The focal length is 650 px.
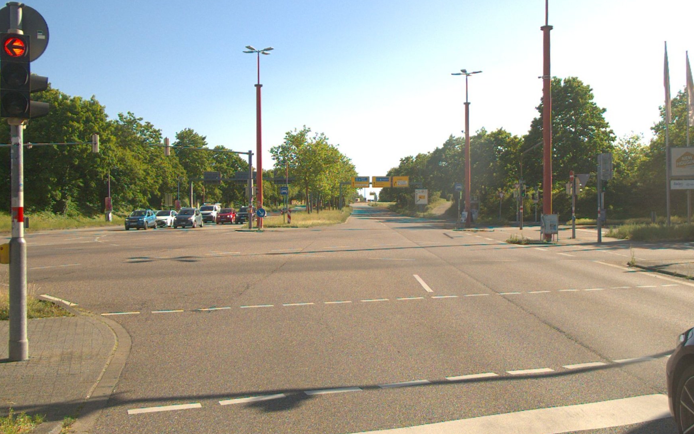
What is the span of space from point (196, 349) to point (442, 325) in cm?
336

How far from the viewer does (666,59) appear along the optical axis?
34759mm

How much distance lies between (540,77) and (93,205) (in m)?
63.1

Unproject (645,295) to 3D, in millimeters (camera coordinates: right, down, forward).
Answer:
(5516, 1387, 11870)

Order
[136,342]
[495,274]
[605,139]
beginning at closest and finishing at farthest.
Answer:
[136,342]
[495,274]
[605,139]

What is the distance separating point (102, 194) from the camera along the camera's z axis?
78310mm

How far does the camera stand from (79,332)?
832 centimetres

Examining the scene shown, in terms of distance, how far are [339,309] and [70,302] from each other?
182 inches

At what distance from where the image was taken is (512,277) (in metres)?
15.0

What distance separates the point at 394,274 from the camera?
15.4 m

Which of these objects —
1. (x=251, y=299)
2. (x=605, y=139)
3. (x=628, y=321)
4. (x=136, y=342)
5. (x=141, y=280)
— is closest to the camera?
(x=136, y=342)

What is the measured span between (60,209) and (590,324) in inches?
2646

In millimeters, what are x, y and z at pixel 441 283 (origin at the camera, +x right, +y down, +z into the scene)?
(1991, 1330, 13558)

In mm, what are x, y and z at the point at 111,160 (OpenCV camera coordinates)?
(-24839, -5668, 68495)

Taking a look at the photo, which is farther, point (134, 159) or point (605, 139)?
point (134, 159)

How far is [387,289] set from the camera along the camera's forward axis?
12.6 m

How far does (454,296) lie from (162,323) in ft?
17.4

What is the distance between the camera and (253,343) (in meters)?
7.68

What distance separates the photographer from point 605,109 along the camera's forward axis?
67286 mm

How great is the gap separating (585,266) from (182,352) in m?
13.5

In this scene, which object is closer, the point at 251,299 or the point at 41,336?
the point at 41,336

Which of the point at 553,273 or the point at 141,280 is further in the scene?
the point at 553,273

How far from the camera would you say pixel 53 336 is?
8127 millimetres
